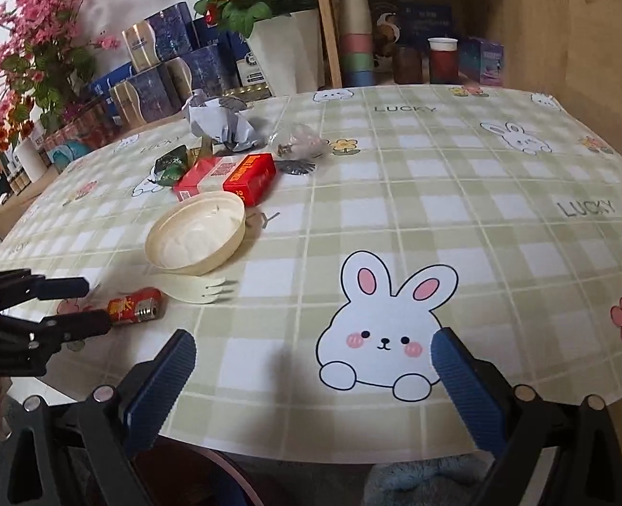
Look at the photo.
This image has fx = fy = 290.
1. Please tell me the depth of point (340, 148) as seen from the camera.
30.7 centimetres.
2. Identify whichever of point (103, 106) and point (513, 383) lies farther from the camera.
Point (103, 106).
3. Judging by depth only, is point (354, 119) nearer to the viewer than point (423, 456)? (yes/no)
No.
